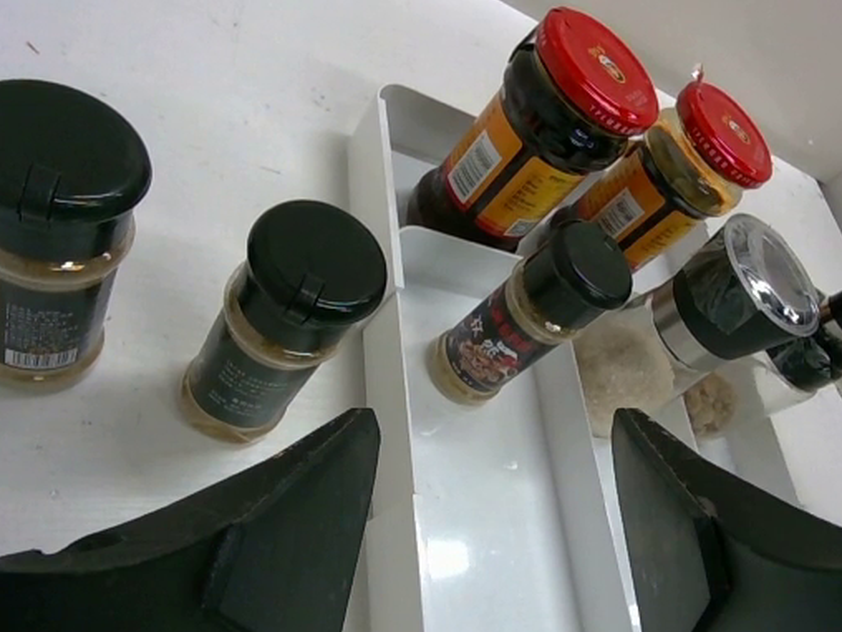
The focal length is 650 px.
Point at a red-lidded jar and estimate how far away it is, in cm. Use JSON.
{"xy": [571, 105], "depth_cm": 26.7}
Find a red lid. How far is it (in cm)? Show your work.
Position in the image: (585, 58)
Opposite edges: (544, 19), (649, 125)
Apparent size = sqrt((649 - 544)^2 + (125 - 19)^2) = 149 px
Real size: about 6.2 cm
Distance from the camera = focal length * real size / apparent size = 650 * 6.2 / 149 = 27.0 cm
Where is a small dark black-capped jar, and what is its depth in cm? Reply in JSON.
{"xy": [575, 279], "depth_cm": 24.4}
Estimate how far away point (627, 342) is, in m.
0.321
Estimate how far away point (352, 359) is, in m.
0.297
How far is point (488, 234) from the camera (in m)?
0.328
